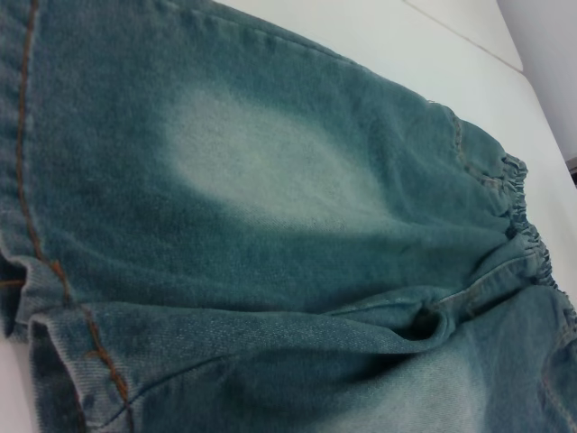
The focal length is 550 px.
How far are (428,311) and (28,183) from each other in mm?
231

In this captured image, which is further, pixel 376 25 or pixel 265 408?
pixel 376 25

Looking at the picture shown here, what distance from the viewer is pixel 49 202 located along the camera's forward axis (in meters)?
0.21

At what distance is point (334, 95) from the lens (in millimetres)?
387

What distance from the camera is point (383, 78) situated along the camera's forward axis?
43.7 cm

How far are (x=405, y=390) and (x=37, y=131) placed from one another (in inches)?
8.47

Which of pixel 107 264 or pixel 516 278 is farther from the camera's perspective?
pixel 516 278

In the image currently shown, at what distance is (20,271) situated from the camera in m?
0.19

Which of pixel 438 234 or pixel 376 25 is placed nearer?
pixel 438 234

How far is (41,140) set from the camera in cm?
21.5

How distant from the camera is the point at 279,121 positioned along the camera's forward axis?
0.34m

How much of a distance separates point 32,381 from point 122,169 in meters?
0.10

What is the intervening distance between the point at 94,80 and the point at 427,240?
244 mm

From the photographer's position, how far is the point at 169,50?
0.29 metres

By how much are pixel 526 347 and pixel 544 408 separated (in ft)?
0.16

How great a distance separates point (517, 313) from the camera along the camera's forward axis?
422mm

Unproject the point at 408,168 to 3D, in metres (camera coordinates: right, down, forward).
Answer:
(0.095, -0.039, 0.414)

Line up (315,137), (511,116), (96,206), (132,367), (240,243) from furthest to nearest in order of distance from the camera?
(511,116) > (315,137) > (240,243) > (96,206) > (132,367)

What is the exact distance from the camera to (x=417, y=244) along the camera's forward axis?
380 millimetres

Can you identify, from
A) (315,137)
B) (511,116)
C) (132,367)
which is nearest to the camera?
(132,367)

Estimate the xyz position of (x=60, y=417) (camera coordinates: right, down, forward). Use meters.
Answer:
(-0.071, 0.063, 0.178)

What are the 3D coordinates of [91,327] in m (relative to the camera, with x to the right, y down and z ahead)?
(-0.064, 0.036, 0.185)

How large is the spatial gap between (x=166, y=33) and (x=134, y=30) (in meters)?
0.02
